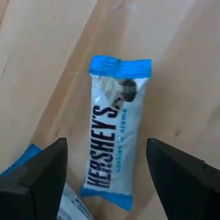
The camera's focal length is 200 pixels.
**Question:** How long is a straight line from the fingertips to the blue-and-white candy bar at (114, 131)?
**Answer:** Distance is 0.9 centimetres.

